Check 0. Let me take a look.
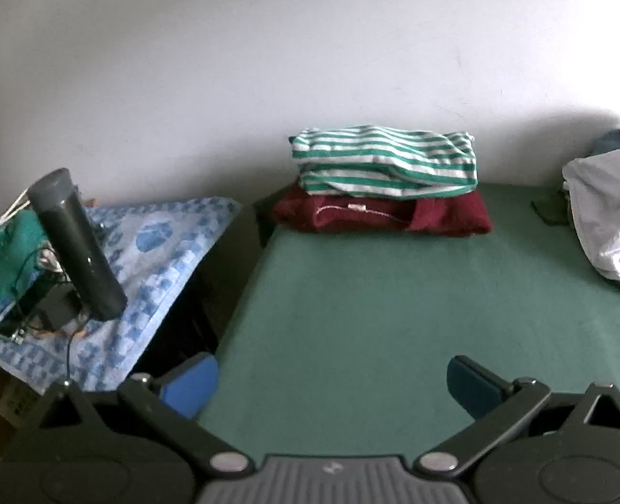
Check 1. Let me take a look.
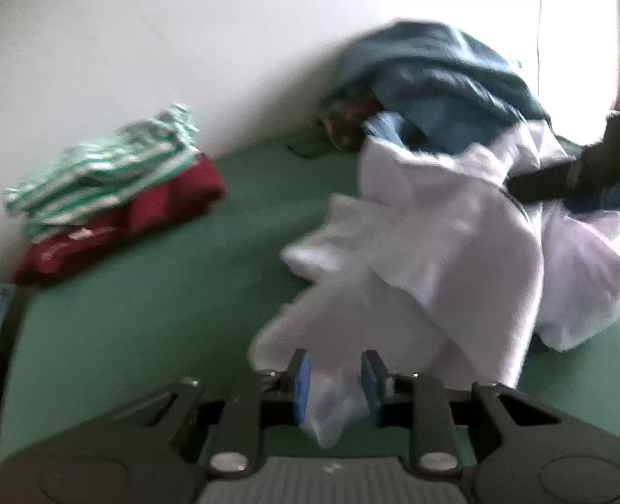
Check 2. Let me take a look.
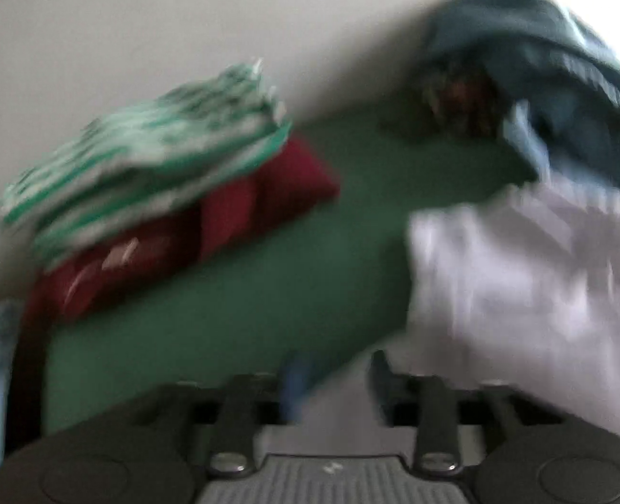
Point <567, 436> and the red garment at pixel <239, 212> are 0.26 m apart.
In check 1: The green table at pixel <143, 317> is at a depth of 0.28 m.
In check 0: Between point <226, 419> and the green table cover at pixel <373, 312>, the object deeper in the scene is the green table cover at pixel <373, 312>.
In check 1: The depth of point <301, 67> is 0.53 m.
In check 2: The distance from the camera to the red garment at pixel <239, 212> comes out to 0.28 m.
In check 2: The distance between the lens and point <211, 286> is 0.29 m.
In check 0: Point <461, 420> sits 0.25 m from the camera.
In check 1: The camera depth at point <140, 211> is 0.36 m.
